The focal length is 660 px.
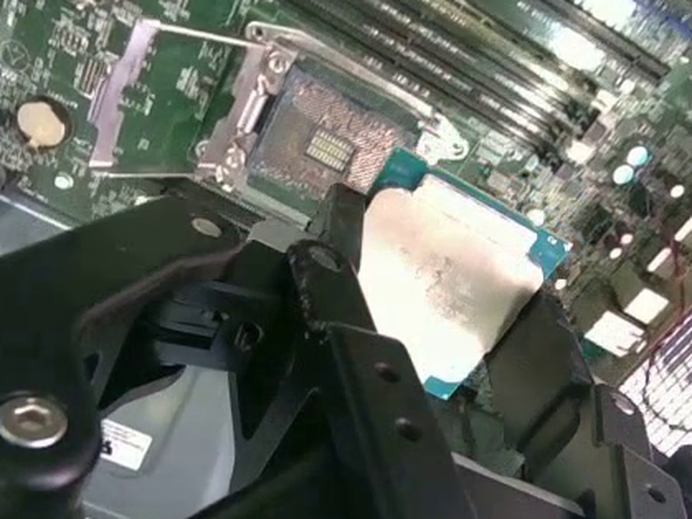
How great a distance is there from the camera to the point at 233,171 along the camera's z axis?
0.297 m

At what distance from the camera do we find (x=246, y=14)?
268 millimetres

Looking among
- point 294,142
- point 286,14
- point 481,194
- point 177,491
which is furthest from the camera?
point 294,142

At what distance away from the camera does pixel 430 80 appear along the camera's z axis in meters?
0.271

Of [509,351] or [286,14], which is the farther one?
[286,14]

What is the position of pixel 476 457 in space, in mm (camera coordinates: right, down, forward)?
(65, 99, 317)

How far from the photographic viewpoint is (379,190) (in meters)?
0.137

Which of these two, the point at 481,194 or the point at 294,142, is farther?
the point at 294,142

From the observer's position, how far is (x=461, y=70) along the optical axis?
26.7 centimetres

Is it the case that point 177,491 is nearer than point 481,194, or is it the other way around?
point 481,194

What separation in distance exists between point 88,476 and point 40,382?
0.42 inches

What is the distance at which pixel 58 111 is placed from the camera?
292 mm

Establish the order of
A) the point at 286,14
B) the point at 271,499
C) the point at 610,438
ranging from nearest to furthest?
the point at 271,499 → the point at 610,438 → the point at 286,14

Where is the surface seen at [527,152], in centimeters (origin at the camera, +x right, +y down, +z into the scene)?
(7.9, -4.6, 28.1)

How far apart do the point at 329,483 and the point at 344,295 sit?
3.6 cm

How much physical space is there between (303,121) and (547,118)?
10.2 centimetres

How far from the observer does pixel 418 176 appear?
5.38 inches

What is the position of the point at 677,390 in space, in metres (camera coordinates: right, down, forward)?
(0.134, 0.053, 0.252)

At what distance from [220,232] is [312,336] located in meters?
0.027

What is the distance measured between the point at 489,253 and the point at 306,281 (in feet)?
0.175

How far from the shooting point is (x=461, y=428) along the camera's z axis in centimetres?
33.2

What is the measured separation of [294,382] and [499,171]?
21.0cm

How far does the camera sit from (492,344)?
0.152 meters
